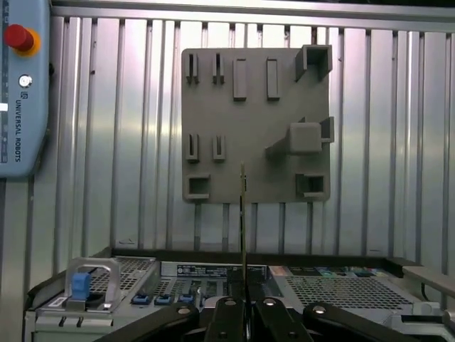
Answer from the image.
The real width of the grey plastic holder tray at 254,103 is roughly 20 cm.
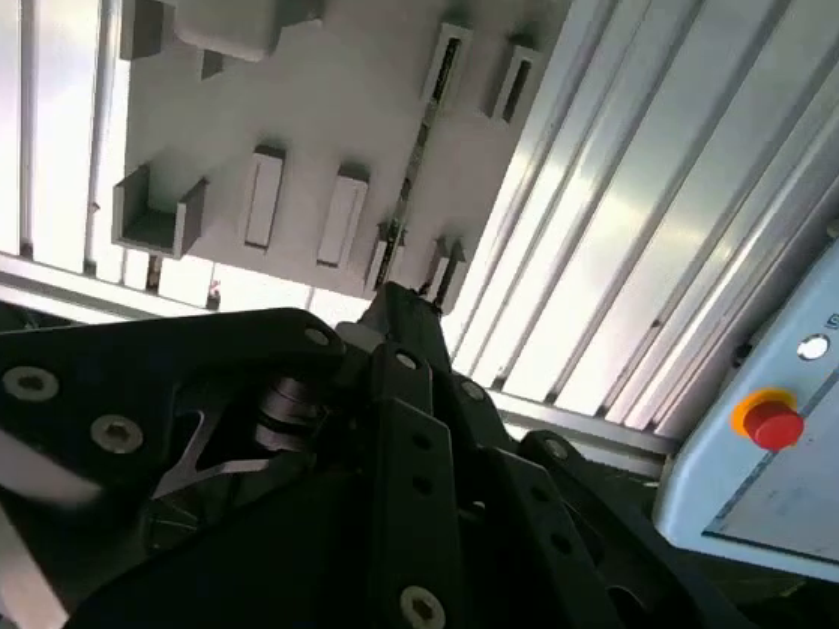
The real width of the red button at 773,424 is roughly 3 cm.
